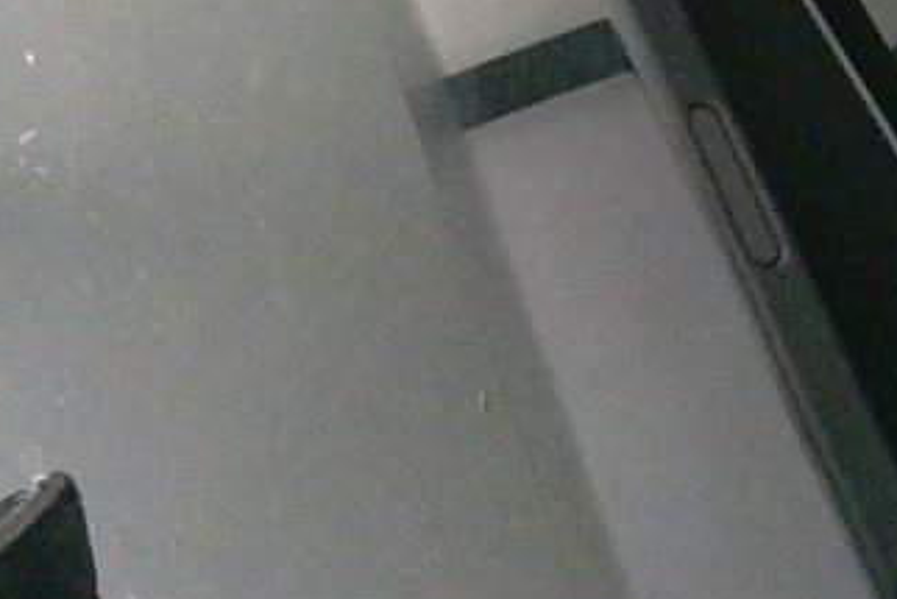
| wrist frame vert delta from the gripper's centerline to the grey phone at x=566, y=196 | up 1.3 centimetres |
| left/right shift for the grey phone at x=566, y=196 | right 0.5 centimetres |
